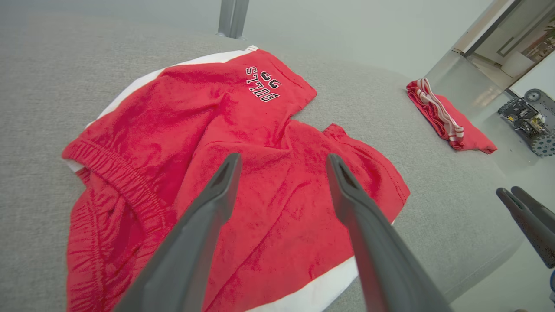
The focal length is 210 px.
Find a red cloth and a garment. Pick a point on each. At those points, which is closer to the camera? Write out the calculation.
Red cloth: at (432, 103), depth ≈ 45.8 cm
Garment: at (209, 108), depth ≈ 22.3 cm
Comparison: 22.3 < 45.8
Answer: garment
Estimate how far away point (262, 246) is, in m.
0.176
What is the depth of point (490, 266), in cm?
28.6
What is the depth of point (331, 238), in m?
0.203
